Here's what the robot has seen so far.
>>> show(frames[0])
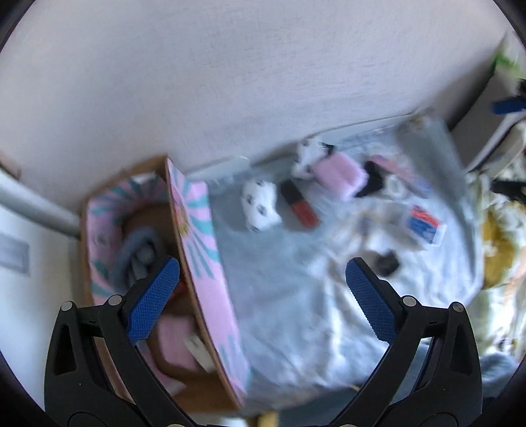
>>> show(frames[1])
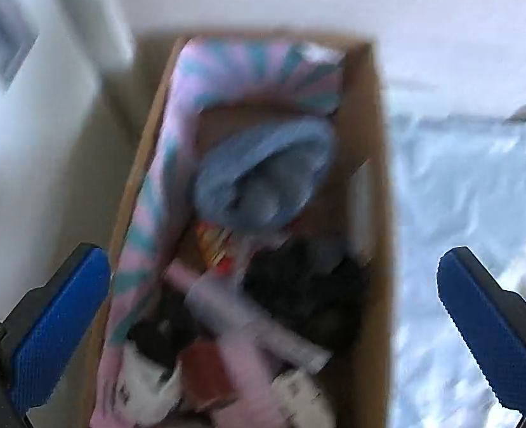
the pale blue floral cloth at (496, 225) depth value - 31.3 centimeters
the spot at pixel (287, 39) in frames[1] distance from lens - 28.5 centimeters
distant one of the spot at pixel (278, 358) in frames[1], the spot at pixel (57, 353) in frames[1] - the spot at pixel (278, 358) in frames[1]
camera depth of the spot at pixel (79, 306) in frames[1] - 9.1 centimeters
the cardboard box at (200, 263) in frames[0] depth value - 22.7 centimeters
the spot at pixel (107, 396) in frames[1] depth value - 21.7 centimeters
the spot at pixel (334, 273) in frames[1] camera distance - 24.5 centimeters
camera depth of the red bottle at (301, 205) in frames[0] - 28.8 centimeters
